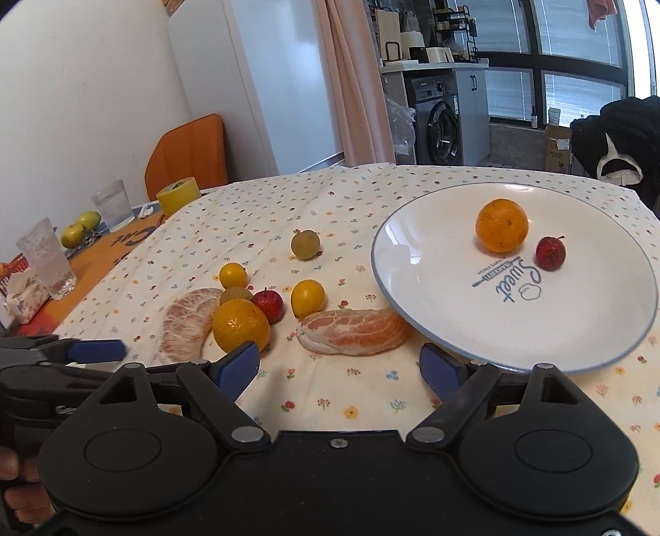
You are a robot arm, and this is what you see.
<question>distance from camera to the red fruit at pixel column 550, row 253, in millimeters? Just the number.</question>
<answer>189</answer>
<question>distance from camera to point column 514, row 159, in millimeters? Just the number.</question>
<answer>2180</answer>
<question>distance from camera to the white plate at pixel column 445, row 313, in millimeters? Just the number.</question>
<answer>185</answer>
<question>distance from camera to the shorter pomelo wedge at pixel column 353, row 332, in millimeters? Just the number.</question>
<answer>172</answer>
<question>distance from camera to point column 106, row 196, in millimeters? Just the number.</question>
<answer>512</answer>
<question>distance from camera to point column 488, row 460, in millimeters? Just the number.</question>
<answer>44</answer>
